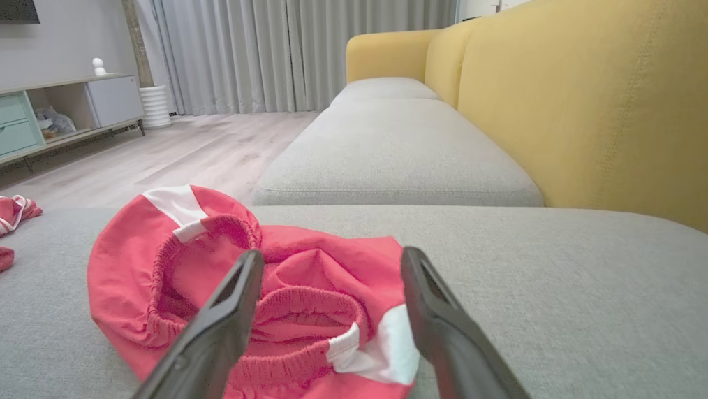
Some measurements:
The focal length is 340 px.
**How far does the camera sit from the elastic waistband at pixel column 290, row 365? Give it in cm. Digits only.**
17.1

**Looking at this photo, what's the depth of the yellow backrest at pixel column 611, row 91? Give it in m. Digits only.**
0.537

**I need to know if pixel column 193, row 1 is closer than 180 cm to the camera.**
no

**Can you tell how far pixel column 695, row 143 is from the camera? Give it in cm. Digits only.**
50.7

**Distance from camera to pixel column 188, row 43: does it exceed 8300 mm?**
no

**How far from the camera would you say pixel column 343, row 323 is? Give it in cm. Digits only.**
20.4

